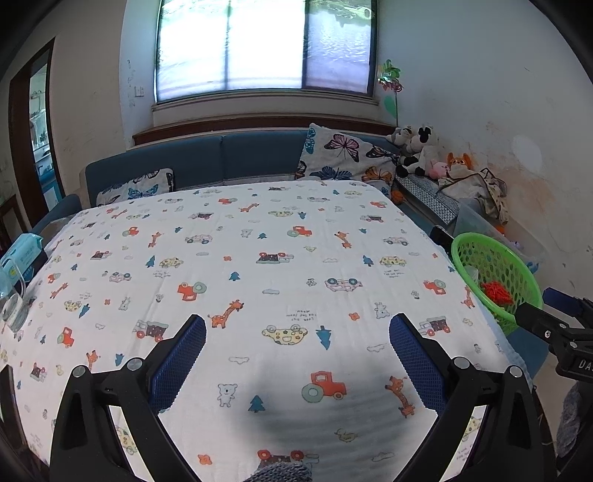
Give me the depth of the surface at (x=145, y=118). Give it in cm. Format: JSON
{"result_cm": 133.7}

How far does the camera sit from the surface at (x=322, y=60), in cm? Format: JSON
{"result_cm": 149.6}

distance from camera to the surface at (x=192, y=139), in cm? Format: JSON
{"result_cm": 112.9}

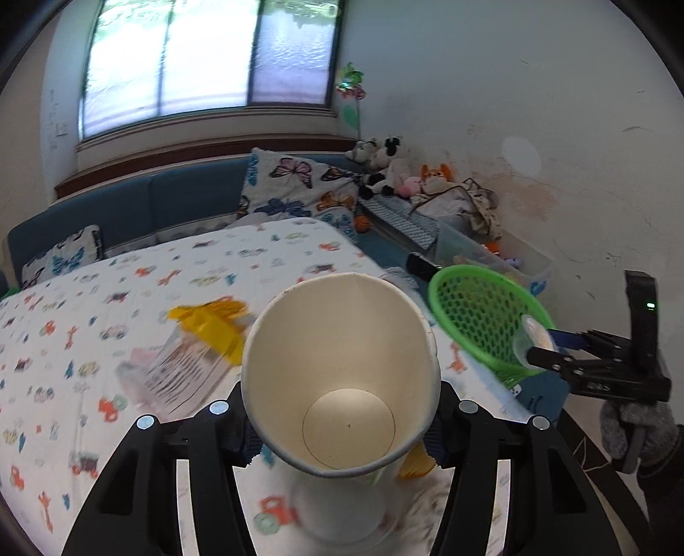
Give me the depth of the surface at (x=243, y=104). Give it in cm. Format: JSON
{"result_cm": 149.0}

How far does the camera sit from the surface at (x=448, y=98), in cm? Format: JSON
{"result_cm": 94.6}

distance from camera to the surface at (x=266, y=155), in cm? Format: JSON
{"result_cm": 107.9}

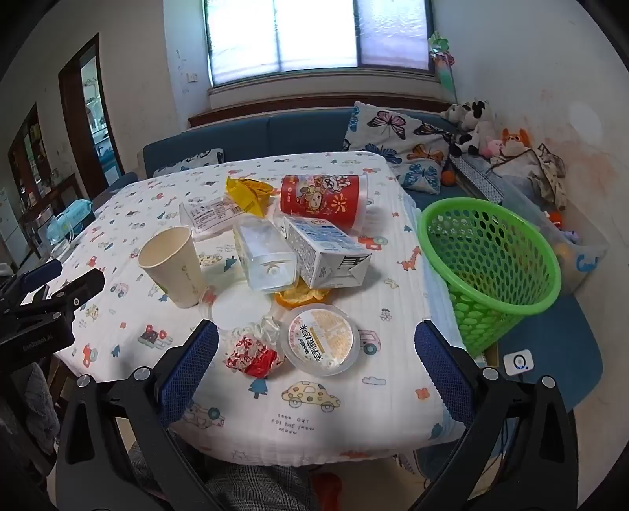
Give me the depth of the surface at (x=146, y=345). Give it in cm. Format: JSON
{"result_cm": 22.4}

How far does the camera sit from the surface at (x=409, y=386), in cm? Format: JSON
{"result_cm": 18.2}

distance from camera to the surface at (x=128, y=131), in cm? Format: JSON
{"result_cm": 137.1}

